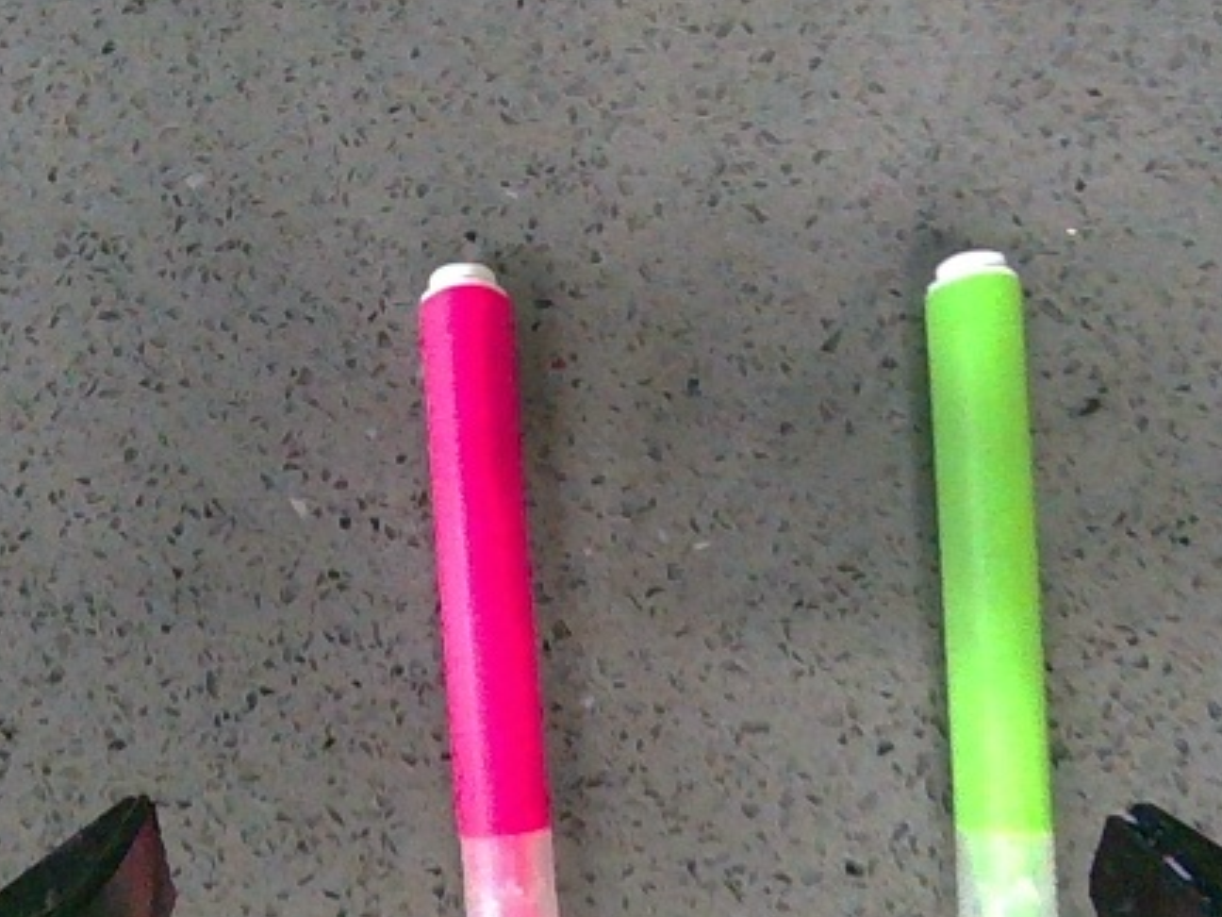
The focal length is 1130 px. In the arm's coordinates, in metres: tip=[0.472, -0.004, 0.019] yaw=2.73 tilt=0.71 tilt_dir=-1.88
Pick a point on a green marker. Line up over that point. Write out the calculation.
Green marker: at (982, 496)
Where the gripper would land: (612, 815)
Offset right in the image ≈ 0.058 m
Offset up in the image ≈ 0.049 m
Image right, in the arm's axes = (cos(yaw), sin(yaw)) = (cos(2.73), sin(2.73)) = (-0.916, 0.400)
Image up, in the arm's axes = (-sin(yaw), cos(yaw)) = (-0.400, -0.916)
Move = offset right × image right + offset up × image up = 0.058 × (-0.916, 0.400) + 0.049 × (-0.400, -0.916) = (-0.073, -0.022) m
New position = tip + move = (0.472, -0.004) + (-0.073, -0.022) = (0.399, -0.026) m
Length of the move = √((-0.073)² + (-0.022)²) = 0.076 m
Lined up already (within 0.02 m)? 0.076 ≥ 0.02, so no
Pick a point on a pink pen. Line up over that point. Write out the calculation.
Pink pen: at (468, 315)
Where the gripper would land: (612, 815)
Offset right in the image ≈ -0.024 m
Offset up in the image ≈ 0.080 m
Image right, in the arm's axes = (cos(yaw), sin(yaw)) = (cos(2.73), sin(2.73)) = (-0.916, 0.400)
Image up, in the arm's axes = (-sin(yaw), cos(yaw)) = (-0.400, -0.916)
Move = offset right × image right + offset up × image up = -0.024 × (-0.916, 0.400) + 0.080 × (-0.400, -0.916) = (-0.010, -0.083) m
New position = tip + move = (0.472, -0.004) + (-0.010, -0.083) = (0.462, -0.087) m
Length of the move = √((-0.010)² + (-0.083)²) = 0.084 m
Lined up already (within 0.02 m)? 0.084 ≥ 0.02, so no
